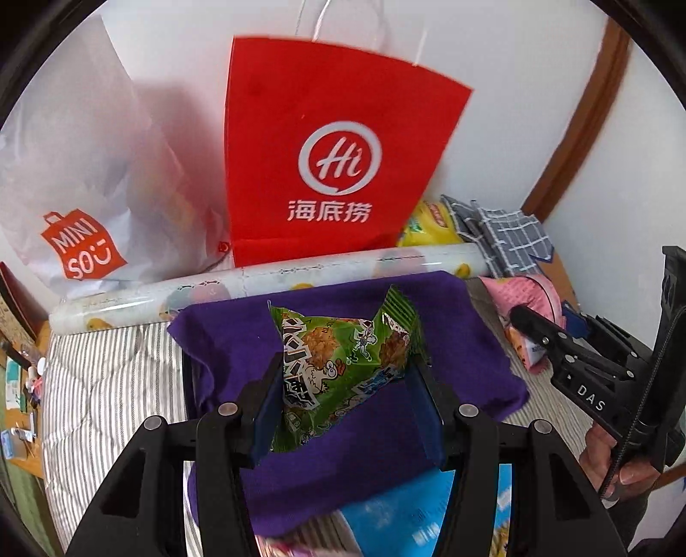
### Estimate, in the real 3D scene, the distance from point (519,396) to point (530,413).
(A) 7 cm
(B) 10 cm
(A)

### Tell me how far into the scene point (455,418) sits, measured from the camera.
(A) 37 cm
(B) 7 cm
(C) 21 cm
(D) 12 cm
(B)

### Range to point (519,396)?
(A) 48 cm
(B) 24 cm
(B)

